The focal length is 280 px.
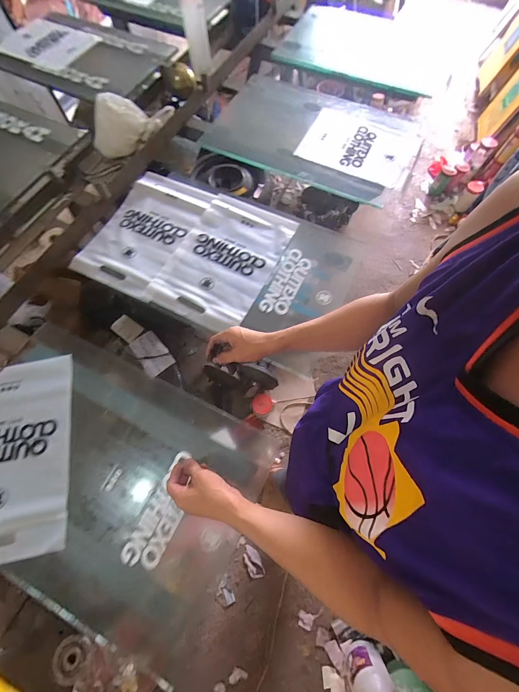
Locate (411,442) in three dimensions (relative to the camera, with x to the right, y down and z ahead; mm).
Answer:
(128, 82, 237)

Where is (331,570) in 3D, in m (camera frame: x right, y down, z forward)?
(0.090, 0.278, 0.349)

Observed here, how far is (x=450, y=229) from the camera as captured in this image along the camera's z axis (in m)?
1.803

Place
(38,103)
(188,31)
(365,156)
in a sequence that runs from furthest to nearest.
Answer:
(38,103)
(188,31)
(365,156)

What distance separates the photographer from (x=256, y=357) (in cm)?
51.3

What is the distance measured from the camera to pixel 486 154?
1781 millimetres

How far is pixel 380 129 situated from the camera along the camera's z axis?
2.886ft

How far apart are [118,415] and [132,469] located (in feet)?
0.365

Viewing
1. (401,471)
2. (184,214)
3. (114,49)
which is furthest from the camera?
(114,49)

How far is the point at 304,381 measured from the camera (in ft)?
4.702

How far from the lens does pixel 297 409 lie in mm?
1428

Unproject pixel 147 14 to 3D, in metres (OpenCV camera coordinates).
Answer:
(-0.429, -1.272, 1.078)

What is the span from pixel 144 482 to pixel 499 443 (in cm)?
55.8

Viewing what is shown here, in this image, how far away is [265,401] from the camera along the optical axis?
51.12 inches

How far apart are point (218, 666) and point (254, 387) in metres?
1.081

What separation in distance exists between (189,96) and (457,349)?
3.655 feet

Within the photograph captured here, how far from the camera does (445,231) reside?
71.14 inches

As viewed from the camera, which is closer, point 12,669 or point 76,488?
point 76,488

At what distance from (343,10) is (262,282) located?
2011mm

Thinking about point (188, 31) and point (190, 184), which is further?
point (188, 31)

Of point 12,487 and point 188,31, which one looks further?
point 188,31

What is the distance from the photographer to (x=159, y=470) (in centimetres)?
54.8

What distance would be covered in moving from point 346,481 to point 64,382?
58.1 centimetres
